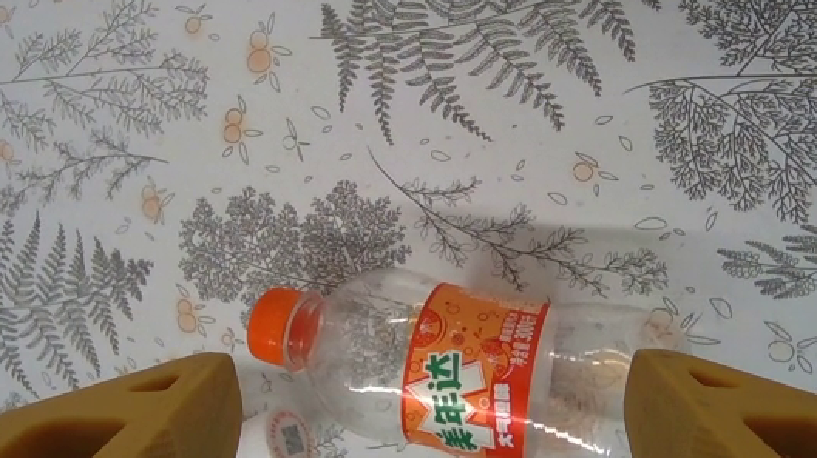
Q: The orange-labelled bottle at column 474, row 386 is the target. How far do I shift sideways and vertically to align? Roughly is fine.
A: 1 cm right, 8 cm down.
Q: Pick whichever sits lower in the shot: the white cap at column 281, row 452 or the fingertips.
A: The white cap at column 281, row 452.
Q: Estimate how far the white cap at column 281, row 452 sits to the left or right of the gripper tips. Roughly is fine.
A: 6 cm left.
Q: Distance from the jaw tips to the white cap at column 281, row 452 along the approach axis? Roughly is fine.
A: About 9 cm.
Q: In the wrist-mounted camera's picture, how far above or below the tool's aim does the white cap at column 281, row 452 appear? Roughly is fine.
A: 14 cm down.
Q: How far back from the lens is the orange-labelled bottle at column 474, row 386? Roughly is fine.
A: About 19 cm.
